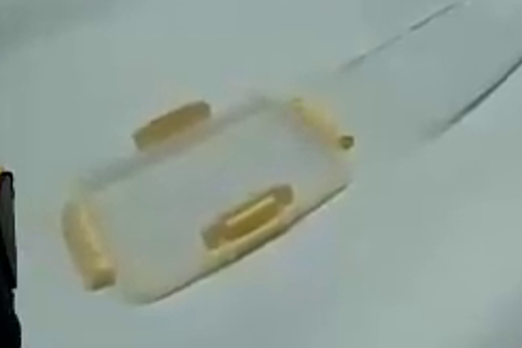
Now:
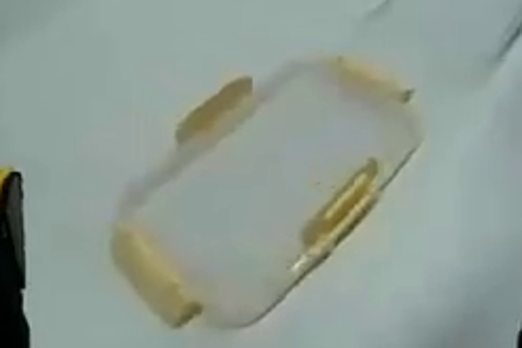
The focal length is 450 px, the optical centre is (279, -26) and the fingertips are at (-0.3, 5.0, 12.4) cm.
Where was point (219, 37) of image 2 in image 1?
[202, 68]
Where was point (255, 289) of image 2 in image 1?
[166, 274]
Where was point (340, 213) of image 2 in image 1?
[244, 225]
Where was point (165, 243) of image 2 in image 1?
[104, 223]
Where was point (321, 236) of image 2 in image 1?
[224, 241]
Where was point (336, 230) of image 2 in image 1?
[243, 239]
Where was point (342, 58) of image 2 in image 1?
[300, 100]
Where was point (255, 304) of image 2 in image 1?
[162, 286]
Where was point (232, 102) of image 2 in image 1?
[190, 122]
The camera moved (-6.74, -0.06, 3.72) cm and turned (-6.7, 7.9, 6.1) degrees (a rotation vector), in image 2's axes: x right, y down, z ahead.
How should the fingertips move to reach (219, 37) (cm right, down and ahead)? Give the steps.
Match in image 1: (202, 68)
Lens distortion: small
Corrected for the turn = (202, 68) rotated by (6.7, -7.9, -6.1) degrees = (146, 27)
Disparity in x = 146 - 219 = -73 px
Pixels from centre = 146 - 279 = -133 px
Depth = (focal length × move right - pixels from centre × move ahead) / disparity = (450 × (-6.74) - (-133) × 3.72) / (-73) = (-3033 - (-494.76)) / (-73) = -2538.24 / (-73) = 34.8 cm
Right of the camera = (x - centre x) × depth / focal length = (219 - 279) × 34.8 / 450 = -4.6 cm
Down from the camera = (y - centre y) × depth / focal length = (37 - (-26)) × 34.8 / 450 = 4.9 cm
From the fingertips = (right, down, depth) - fingertips = (-4.6, 4.9, 34.8) - (-0.3, 5.0, 12.4) = (-4.3, -0.1, 22.4) cm
Between the fingers? no
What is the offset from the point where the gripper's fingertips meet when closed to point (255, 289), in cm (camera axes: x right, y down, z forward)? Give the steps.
Match in image 1: (166, 274)
Lens distortion: too large to triangulate
Estimated depth ≈ 18.6 cm
Right of the camera ≈ -1.2 cm
Down from the camera ≈ 15.9 cm
From the fingertips = (right, down, depth) - fingertips = (-1.2, 15.9, 18.6) - (-0.3, 5.0, 12.4) = (-0.9, 10.9, 6.2) cm
Between the fingers? no
